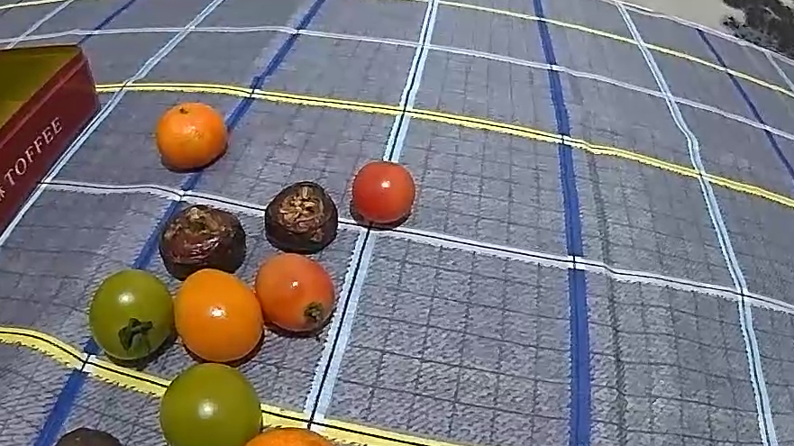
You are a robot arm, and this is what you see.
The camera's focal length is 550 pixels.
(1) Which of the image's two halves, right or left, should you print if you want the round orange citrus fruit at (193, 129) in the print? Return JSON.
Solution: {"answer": "left"}
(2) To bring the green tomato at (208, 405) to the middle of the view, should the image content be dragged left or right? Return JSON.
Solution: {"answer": "right"}
